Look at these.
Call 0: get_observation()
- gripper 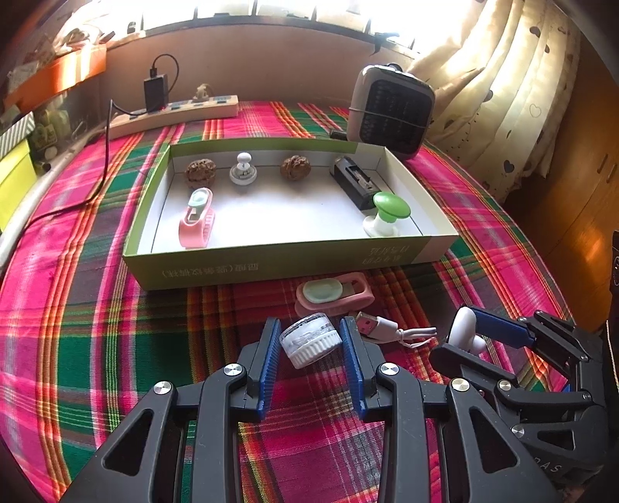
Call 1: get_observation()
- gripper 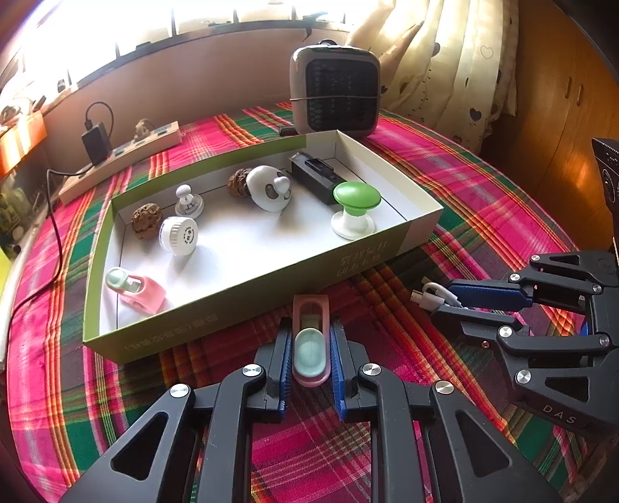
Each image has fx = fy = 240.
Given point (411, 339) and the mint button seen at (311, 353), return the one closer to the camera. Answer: the mint button seen at (311, 353)
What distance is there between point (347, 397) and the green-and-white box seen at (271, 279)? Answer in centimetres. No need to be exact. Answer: roughly 6 cm
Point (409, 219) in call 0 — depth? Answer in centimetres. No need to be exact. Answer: roughly 22 cm
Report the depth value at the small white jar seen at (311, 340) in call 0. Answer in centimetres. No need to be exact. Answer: roughly 10 cm
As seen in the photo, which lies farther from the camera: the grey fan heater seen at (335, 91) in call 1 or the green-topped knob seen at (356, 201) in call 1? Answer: the grey fan heater
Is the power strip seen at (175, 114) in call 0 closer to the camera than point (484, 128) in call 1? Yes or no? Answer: yes
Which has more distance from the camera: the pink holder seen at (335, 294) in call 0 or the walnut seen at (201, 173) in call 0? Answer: the walnut
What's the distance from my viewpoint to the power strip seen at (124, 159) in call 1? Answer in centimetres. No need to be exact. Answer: roughly 27 cm
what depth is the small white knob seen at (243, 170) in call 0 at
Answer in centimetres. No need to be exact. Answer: roughly 20 cm
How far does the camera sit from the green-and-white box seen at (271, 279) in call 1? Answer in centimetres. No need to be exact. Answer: roughly 11 cm
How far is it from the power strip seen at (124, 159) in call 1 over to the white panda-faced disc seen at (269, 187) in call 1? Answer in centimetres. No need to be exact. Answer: roughly 30 cm
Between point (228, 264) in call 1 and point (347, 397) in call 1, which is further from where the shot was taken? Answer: point (228, 264) in call 1
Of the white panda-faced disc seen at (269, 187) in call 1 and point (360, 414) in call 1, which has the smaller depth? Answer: point (360, 414) in call 1
